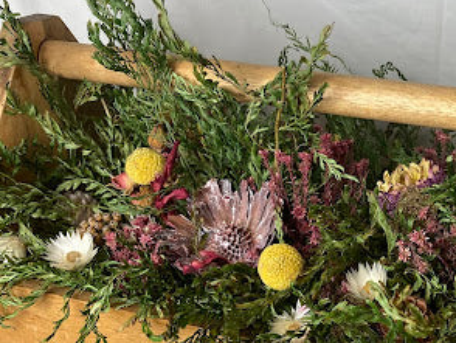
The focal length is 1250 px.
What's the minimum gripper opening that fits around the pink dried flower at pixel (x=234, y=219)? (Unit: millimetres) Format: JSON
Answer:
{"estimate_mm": 54}
